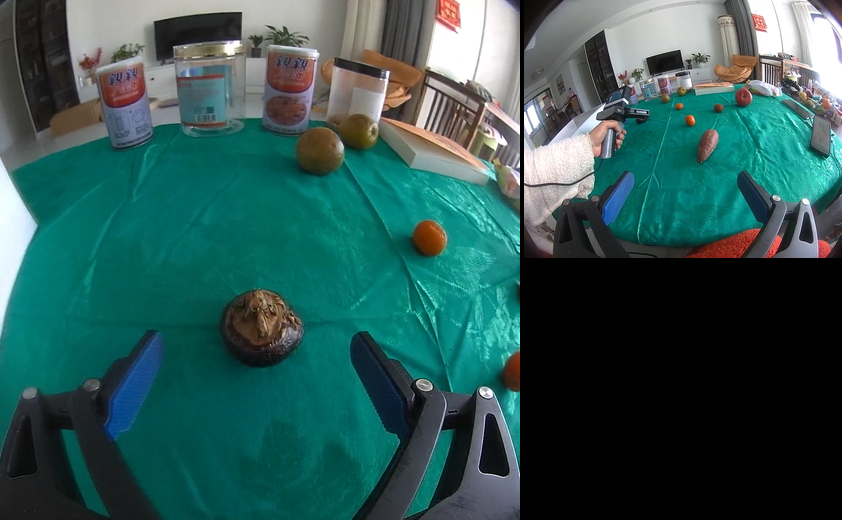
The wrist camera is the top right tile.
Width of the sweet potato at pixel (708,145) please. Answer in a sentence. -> The real-world width of the sweet potato at pixel (708,145) is close to 1.4 in.
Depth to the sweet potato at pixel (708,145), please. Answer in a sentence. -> The camera sees the sweet potato at pixel (708,145) at a depth of 9.5 in.
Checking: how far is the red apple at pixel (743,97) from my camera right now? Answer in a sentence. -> The camera sees the red apple at pixel (743,97) at a depth of 15.1 in.
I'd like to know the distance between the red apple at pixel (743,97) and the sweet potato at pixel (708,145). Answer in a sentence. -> A straight line from the red apple at pixel (743,97) to the sweet potato at pixel (708,145) would be 10.4 in long.
